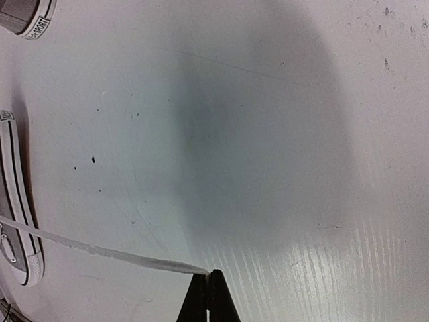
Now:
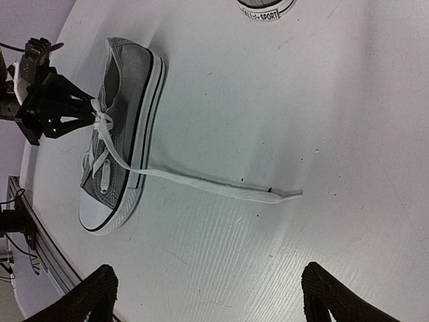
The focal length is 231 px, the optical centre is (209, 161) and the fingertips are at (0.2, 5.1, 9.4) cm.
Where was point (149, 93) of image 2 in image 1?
[9, 168]
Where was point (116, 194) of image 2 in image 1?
[23, 262]
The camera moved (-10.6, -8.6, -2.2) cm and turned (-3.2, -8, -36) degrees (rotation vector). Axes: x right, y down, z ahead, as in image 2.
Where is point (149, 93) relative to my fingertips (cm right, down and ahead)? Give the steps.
Match in image 1: (9, 168)
Lens distortion: too large to triangulate
Estimated depth ~ 26.1 cm
Right of the camera ~ -7.1 cm
Down from the camera ~ -8.1 cm
From the fingertips = (right, down, depth) - fingertips = (-7.1, -8.1, 26.1) - (0.2, 5.1, 9.4) = (-7.3, -13.2, 16.7) cm
Between the fingers? no
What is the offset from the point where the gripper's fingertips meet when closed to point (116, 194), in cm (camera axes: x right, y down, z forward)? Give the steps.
Match in image 1: (23, 262)
Lens distortion: too large to triangulate
Estimated depth ~ 25.5 cm
Right of the camera ~ -10.9 cm
Down from the camera ~ 3.9 cm
From the fingertips = (right, down, depth) - fingertips = (-10.9, 3.9, 25.5) - (0.2, 5.1, 9.4) = (-11.1, -1.2, 16.1) cm
Between the fingers? no
